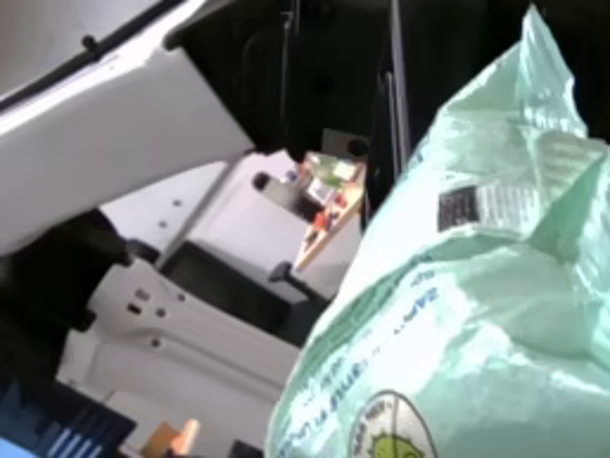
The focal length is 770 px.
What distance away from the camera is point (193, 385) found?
1.437 ft

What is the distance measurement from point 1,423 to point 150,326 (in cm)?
146.6

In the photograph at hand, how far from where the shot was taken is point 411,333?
0.075 meters

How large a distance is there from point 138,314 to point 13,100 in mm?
133

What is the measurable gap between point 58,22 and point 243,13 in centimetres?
270.2

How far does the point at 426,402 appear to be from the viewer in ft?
0.234

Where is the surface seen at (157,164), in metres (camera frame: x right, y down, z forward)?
(-0.058, -0.026, 0.324)

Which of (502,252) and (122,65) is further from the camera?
(122,65)

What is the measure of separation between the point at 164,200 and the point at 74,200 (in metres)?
2.636

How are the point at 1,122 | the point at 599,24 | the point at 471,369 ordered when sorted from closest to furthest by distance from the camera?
1. the point at 471,369
2. the point at 599,24
3. the point at 1,122

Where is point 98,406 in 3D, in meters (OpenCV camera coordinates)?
(-0.412, 0.362, 1.637)

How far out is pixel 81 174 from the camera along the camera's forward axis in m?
0.344

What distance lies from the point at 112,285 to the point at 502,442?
0.384m

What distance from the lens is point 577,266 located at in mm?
76

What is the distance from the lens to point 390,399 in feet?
0.242

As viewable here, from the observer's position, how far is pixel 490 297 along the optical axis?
7.3 centimetres

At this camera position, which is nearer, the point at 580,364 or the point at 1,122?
the point at 580,364

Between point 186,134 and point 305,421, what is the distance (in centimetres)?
23.5

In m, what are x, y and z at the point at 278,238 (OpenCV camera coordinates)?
(-0.087, 0.035, 2.939)

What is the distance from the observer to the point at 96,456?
5.682ft

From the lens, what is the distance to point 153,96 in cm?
29.8

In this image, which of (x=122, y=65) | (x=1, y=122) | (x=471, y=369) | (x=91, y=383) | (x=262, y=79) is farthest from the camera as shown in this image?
(x=91, y=383)

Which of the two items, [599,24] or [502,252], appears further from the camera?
[599,24]
